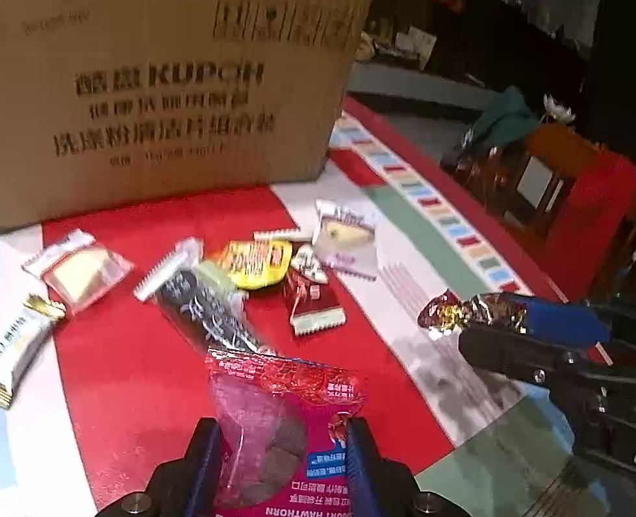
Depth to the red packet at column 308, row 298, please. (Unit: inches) 7.7 in
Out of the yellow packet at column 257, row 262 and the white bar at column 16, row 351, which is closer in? the white bar
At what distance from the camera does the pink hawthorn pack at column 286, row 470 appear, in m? 0.096 m
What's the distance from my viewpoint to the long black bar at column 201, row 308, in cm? 17.3 cm
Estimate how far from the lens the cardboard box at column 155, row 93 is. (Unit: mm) 190 mm
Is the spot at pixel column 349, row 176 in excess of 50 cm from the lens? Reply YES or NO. NO
